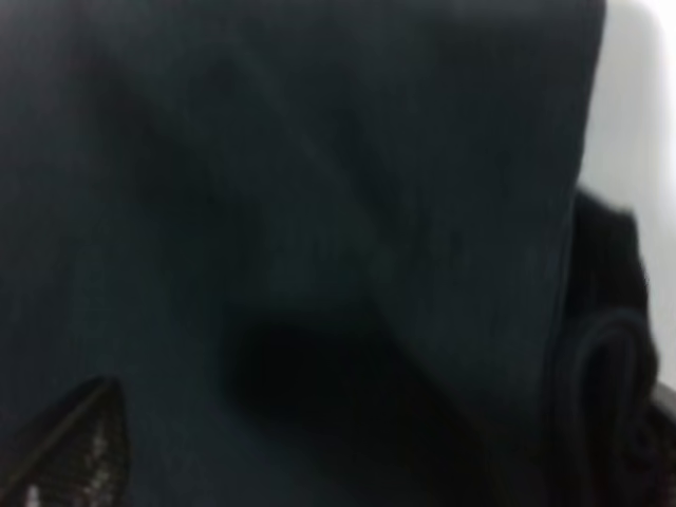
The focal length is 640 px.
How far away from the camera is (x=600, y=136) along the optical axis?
161 mm

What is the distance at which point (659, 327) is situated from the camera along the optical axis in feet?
0.58

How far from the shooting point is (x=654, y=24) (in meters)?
0.15

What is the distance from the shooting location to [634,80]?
15.6cm

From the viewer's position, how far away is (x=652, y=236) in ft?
0.55

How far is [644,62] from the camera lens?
155 mm
